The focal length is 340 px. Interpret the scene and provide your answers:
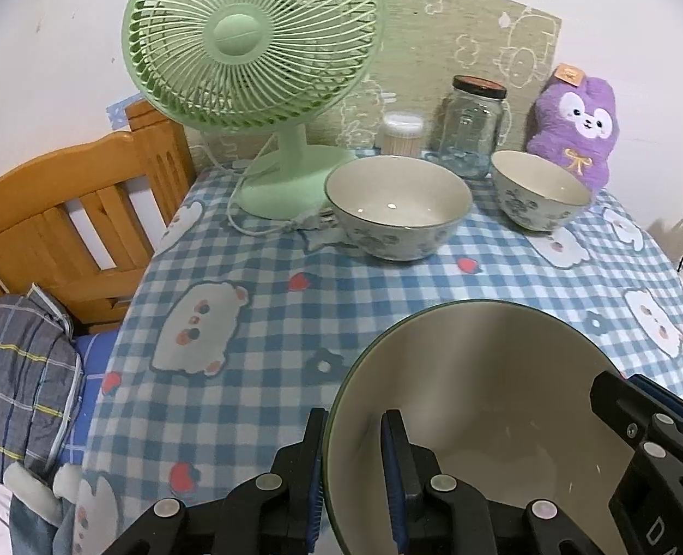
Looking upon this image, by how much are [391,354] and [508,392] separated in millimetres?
59

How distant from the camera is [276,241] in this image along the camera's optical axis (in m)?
0.333

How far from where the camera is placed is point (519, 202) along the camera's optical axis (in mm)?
305

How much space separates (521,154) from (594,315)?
0.706 ft

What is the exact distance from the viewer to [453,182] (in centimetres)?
29.1

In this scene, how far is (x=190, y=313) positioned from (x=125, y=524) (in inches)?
7.15

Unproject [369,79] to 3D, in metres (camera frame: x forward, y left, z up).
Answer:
(0.415, -0.036, 0.283)

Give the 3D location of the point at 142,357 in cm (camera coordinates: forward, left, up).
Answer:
(23.8, 16.7, -6.0)

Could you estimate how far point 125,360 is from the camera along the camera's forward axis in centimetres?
23.7

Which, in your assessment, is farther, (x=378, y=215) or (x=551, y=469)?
(x=378, y=215)

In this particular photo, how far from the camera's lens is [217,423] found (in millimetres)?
201

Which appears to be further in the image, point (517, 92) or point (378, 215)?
point (517, 92)

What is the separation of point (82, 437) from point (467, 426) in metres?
0.693

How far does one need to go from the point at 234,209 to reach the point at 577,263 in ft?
1.314

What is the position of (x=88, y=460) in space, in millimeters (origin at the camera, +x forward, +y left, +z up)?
(170, 195, -127)

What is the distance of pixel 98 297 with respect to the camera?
2.074 feet

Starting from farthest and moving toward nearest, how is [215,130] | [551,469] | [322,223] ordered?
[322,223], [215,130], [551,469]

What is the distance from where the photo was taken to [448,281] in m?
0.291

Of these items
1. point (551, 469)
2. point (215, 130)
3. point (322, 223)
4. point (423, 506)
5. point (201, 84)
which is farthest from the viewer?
point (322, 223)

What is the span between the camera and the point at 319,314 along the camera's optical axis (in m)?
0.266

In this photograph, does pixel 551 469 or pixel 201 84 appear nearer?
pixel 551 469

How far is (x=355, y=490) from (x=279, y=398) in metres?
0.138

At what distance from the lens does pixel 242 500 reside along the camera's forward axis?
0.062 metres
